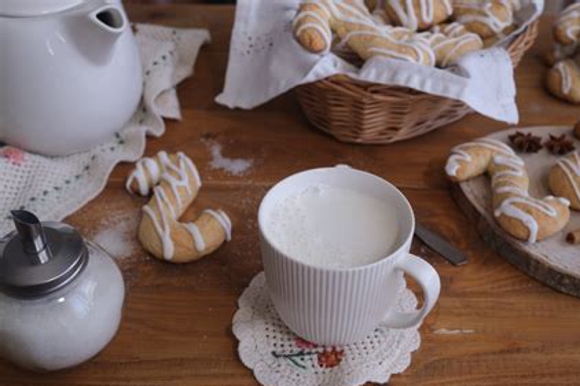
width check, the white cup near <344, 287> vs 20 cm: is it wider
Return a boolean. False
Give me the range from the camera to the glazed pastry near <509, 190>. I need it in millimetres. 671
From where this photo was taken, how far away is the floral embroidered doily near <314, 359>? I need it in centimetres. 58.7
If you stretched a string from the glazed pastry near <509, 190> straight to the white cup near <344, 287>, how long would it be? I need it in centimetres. 19.2
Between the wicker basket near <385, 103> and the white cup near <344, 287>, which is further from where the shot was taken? wicker basket
